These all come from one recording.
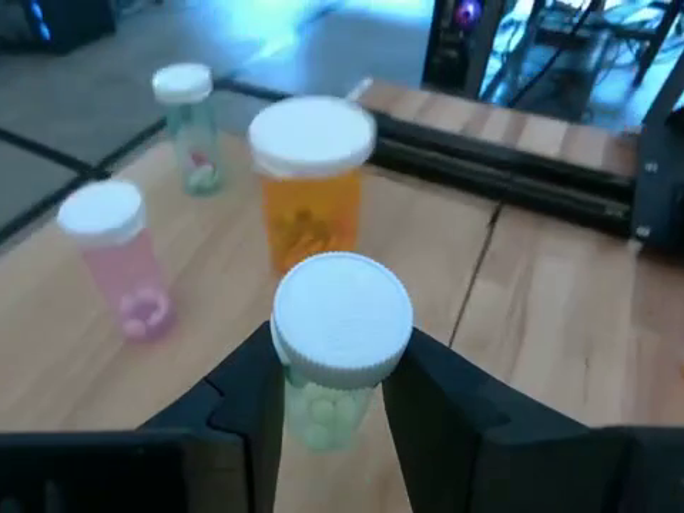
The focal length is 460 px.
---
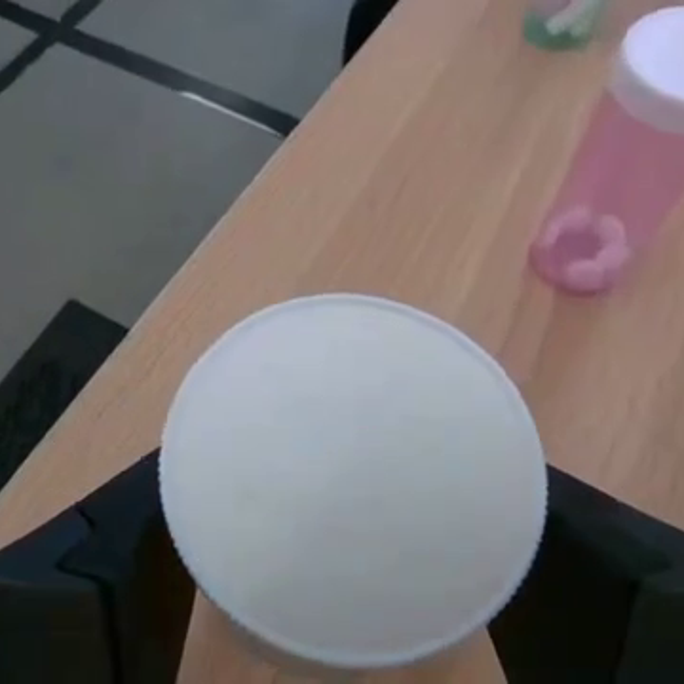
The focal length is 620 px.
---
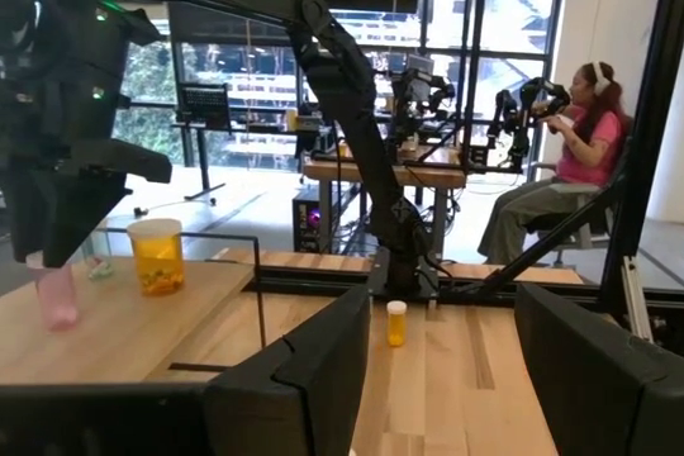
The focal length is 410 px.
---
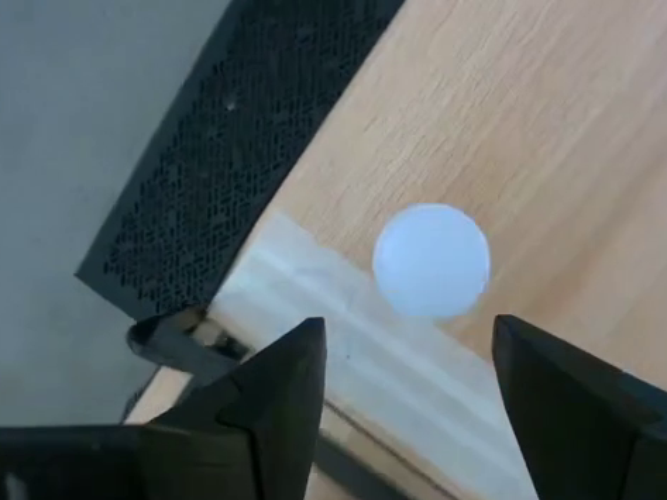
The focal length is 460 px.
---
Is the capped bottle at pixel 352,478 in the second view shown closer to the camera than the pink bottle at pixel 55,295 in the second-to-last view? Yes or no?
Yes.

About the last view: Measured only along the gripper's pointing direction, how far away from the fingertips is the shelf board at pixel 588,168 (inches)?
2.3 inches.

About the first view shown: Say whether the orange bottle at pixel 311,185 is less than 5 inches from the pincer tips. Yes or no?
Yes.

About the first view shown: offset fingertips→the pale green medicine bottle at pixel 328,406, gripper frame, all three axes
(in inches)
Left: 0.0 inches, down: 0.3 inches and back: 0.6 inches.

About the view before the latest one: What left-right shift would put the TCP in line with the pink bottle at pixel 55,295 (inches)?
Left: 11.5 inches.

